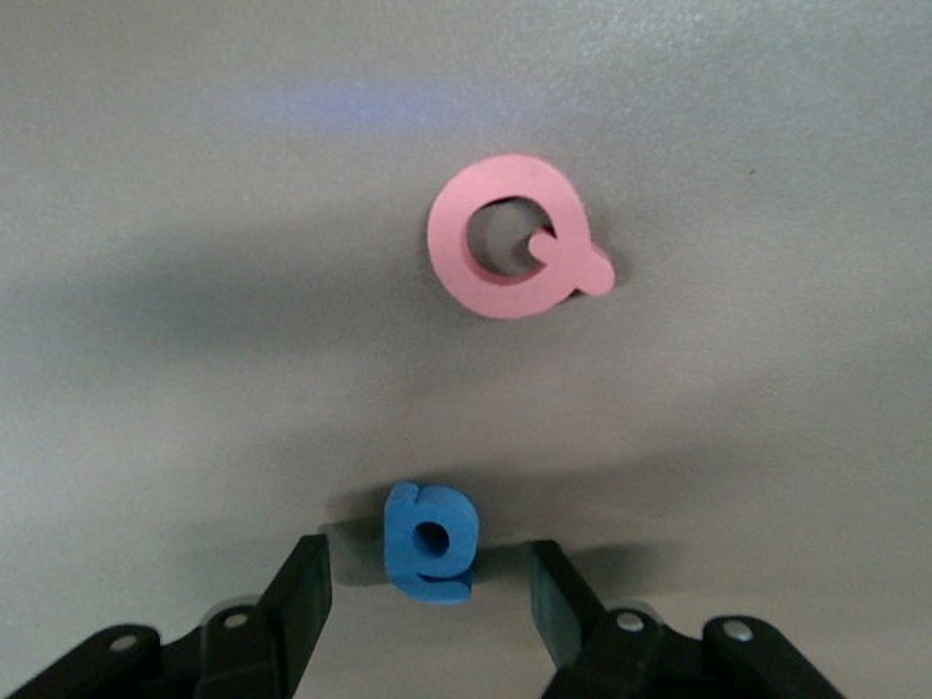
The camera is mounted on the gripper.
- The small blue foam letter at pixel (431, 520): how wide? Use a full sentence.
- The width across the small blue foam letter at pixel (431, 520) works out to 0.9 in.
- So how far away from us is the small blue foam letter at pixel (431, 520) in this picture? Use a full sentence.
- Seen from the camera, the small blue foam letter at pixel (431, 520) lies at a depth of 5.4 in.
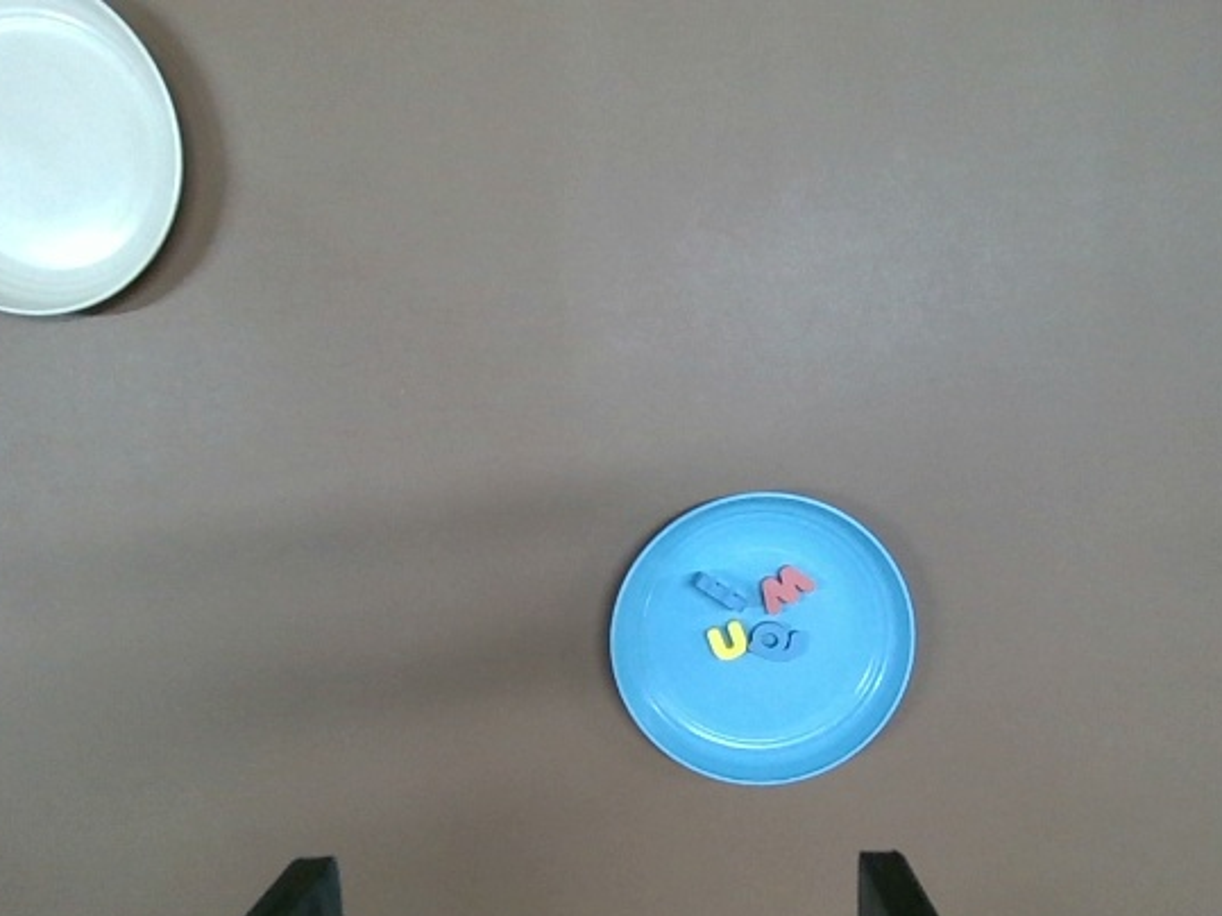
- The blue plate at pixel (762, 629): how wide? Use a full sentence.
- The width across the blue plate at pixel (762, 629) works out to 7.8 in.
- So how far away from us is the blue plate at pixel (762, 629) in this picture? Use a full sentence.
- Seen from the camera, the blue plate at pixel (762, 629) lies at a depth of 23.0 in.
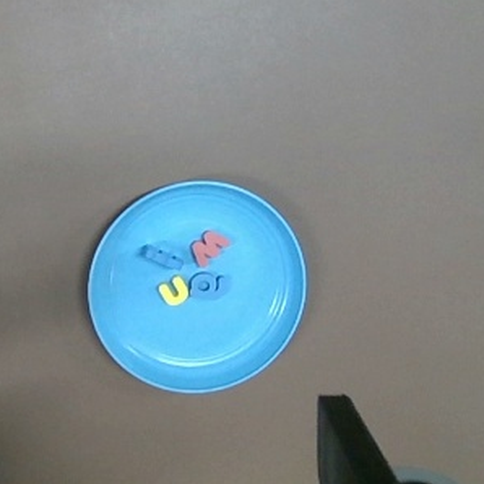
- So how far away from us is the blue plate at pixel (198, 268) in this picture? Use a full sentence.
- Seen from the camera, the blue plate at pixel (198, 268) lies at a depth of 22.9 in.
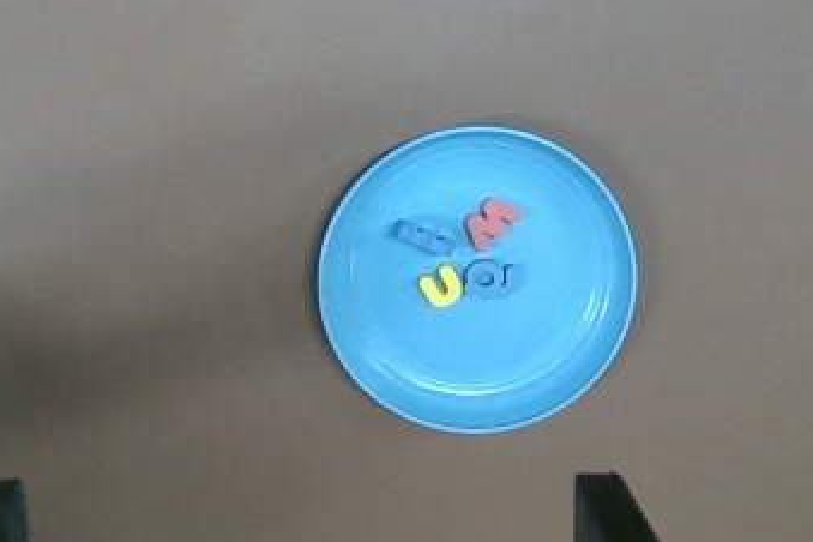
- So how far away from us is the blue plate at pixel (512, 233) in this picture? Use a full sentence.
- Seen from the camera, the blue plate at pixel (512, 233) lies at a depth of 23.2 in.
